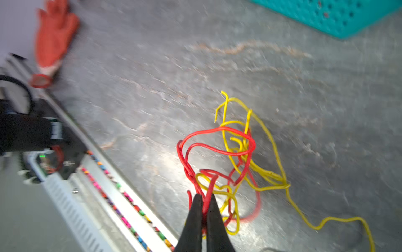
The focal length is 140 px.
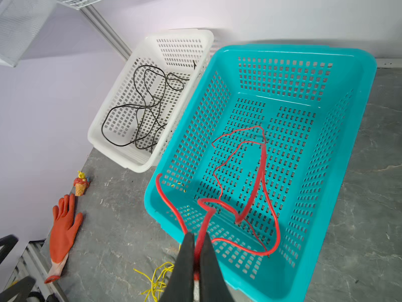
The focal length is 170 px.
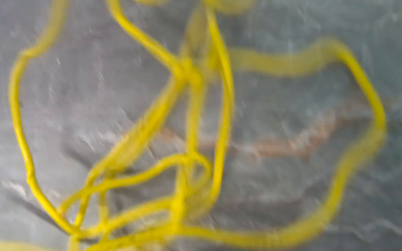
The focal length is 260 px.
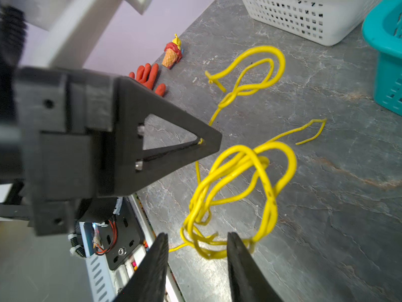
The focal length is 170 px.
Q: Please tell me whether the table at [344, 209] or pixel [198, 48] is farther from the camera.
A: pixel [198, 48]
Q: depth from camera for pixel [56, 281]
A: 12.3 in
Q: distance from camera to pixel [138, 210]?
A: 11.9 in
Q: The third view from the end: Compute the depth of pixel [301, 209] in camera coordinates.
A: 10.3 in
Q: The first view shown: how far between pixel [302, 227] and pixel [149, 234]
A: 8.4 in
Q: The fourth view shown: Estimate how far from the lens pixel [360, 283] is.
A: 6.8 in
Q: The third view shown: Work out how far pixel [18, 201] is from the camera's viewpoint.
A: 4.3 in
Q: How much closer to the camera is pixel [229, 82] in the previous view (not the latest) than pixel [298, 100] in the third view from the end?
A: 9.8 in
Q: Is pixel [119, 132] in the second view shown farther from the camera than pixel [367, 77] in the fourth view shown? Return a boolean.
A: true
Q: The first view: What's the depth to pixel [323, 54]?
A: 7.4 in
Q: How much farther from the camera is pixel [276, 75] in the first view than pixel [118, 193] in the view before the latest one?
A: 3.8 in
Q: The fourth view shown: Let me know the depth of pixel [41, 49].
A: 2.7 in
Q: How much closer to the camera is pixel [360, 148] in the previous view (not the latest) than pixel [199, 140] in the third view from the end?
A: 11.0 in
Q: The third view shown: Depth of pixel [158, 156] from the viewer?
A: 4.1 in
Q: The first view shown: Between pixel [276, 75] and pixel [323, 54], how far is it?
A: 2.5 in
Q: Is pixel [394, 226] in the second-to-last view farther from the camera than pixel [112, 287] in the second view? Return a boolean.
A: false
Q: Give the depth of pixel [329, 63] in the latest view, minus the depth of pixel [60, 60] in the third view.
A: 5.9 in
